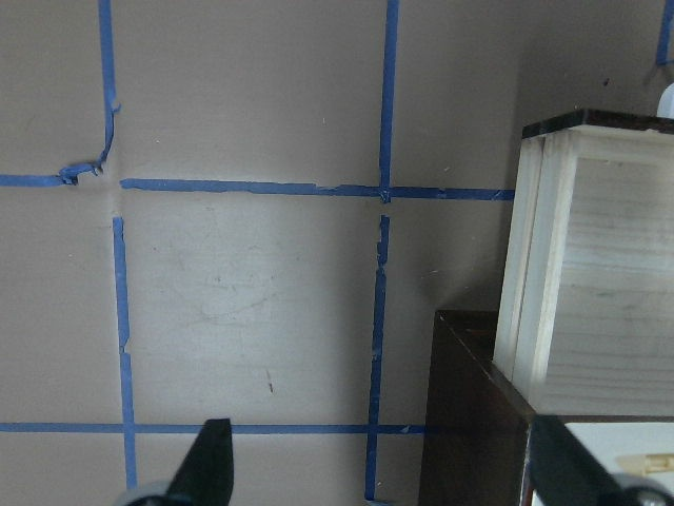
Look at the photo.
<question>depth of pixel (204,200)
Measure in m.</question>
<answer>Around 0.44 metres.</answer>
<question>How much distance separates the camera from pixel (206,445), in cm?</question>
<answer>The depth is 13 centimetres.</answer>
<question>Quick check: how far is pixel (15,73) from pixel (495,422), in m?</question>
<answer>About 0.47 metres apart.</answer>
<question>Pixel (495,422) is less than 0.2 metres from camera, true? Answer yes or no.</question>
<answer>No.</answer>
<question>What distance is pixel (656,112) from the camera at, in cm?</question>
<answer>Maybe 44 centimetres.</answer>
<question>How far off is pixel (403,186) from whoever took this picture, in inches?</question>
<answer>Looks like 17 inches.</answer>
